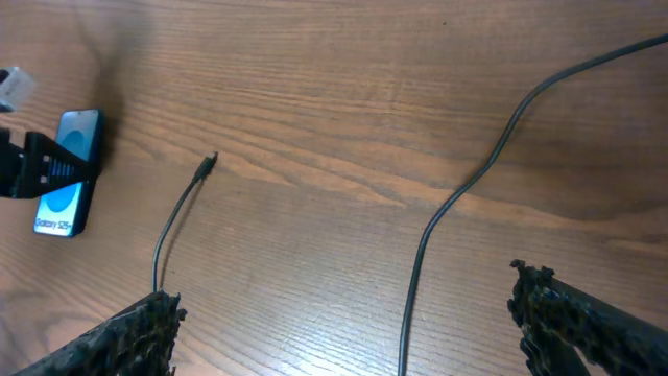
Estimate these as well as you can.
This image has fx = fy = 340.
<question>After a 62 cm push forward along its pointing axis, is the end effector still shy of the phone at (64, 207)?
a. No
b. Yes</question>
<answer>a.</answer>
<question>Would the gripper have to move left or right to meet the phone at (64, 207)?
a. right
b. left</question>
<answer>b.</answer>
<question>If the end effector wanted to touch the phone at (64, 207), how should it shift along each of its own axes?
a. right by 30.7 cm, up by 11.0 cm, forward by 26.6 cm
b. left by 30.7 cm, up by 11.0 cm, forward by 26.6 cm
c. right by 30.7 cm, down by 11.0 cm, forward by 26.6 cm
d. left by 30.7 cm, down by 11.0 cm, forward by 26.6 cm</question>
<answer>d.</answer>
